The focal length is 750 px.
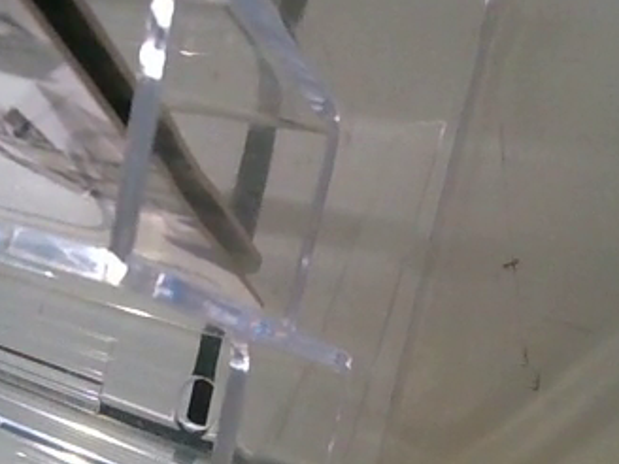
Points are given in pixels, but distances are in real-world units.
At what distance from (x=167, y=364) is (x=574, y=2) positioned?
84mm

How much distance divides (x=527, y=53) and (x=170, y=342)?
72 millimetres

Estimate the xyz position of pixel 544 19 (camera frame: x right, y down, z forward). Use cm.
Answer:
(3.3, -3.0, 11.0)

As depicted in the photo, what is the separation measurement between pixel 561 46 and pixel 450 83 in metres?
0.016

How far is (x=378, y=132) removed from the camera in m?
0.116

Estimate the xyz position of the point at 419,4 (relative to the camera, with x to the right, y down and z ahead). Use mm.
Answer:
(16, -34, 115)

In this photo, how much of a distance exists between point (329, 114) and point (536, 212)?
0.034 meters

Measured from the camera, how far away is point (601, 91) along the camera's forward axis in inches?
4.17

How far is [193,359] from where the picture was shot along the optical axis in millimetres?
124

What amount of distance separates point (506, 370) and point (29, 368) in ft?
0.283

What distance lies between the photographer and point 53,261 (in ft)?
0.448

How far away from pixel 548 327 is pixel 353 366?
29mm

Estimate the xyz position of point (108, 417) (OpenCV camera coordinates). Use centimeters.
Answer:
(-3.6, 3.3, 12.9)

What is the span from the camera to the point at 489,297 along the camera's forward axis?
108 millimetres

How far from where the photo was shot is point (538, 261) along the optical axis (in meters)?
0.106

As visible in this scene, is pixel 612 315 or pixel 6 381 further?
pixel 6 381

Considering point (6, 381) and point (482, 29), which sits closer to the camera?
point (482, 29)

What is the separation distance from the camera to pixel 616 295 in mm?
102

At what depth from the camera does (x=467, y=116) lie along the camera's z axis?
112 mm

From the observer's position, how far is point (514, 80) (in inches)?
4.34
